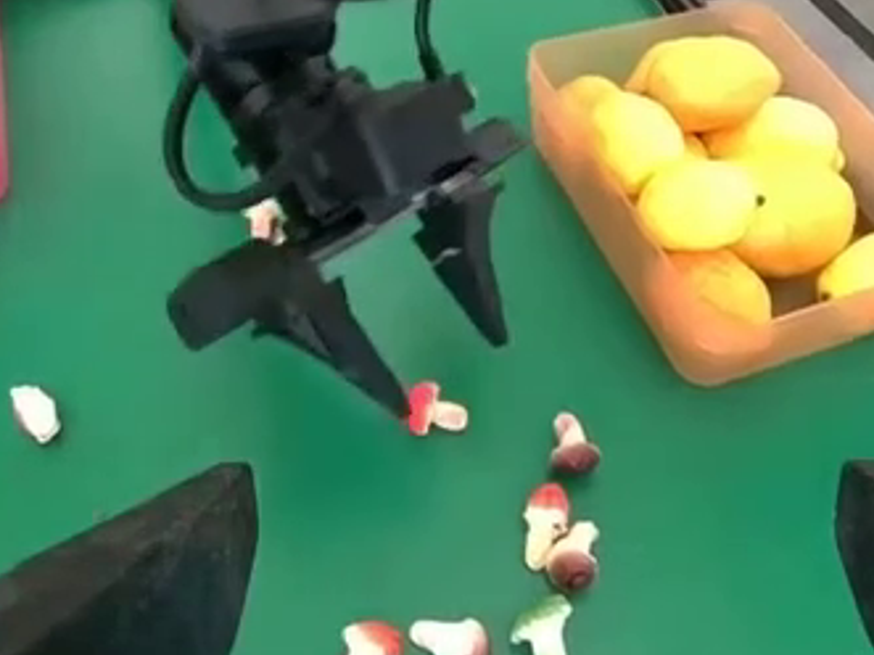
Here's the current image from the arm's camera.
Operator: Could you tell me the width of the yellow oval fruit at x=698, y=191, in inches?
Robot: I'd say 2.4 inches.
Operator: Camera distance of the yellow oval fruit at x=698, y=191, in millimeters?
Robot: Roughly 463 millimeters from the viewpoint.
